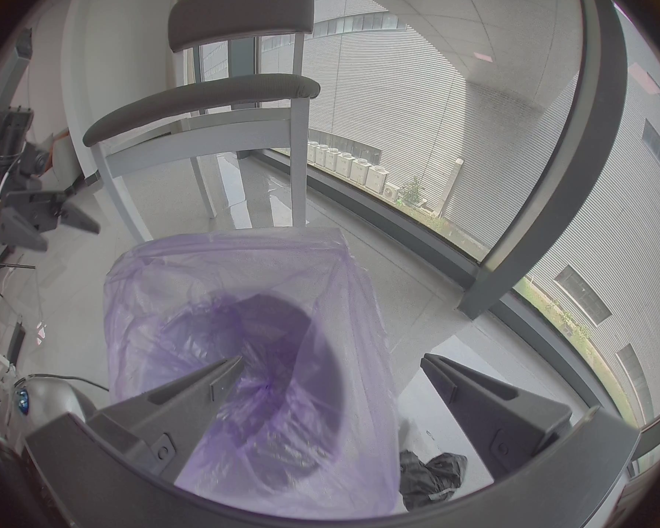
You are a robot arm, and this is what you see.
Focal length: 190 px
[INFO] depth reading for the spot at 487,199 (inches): 16.4
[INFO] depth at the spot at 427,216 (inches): 23.0
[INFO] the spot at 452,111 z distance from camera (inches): 14.5
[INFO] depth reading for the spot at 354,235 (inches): 25.8
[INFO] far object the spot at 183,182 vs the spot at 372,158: spot at 183,182
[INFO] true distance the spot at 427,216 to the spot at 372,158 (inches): 11.2
